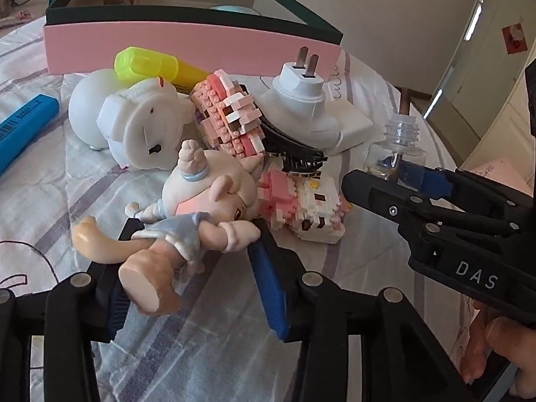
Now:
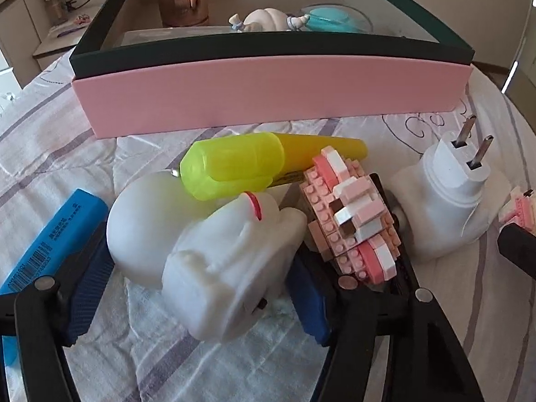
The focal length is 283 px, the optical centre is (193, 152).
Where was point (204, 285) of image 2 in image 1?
[122, 97]
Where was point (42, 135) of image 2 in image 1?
[8, 70]
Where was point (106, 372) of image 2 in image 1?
[45, 202]
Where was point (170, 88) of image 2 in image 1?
[107, 38]
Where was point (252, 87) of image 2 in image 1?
[161, 43]
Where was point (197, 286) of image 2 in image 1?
[118, 98]
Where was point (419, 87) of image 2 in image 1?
[289, 56]
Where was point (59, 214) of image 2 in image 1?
[25, 106]
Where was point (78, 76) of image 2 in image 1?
[47, 23]
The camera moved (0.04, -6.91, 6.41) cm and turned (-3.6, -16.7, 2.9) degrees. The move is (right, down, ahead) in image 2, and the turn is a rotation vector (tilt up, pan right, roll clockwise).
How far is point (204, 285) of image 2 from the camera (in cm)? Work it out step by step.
In image 1: (122, 97)
Lens distortion: too large to triangulate
Estimated depth ~ 6.8 cm
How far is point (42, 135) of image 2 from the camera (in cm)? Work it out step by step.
In image 1: (8, 70)
Lens distortion: too large to triangulate
Estimated depth ~ 17.7 cm
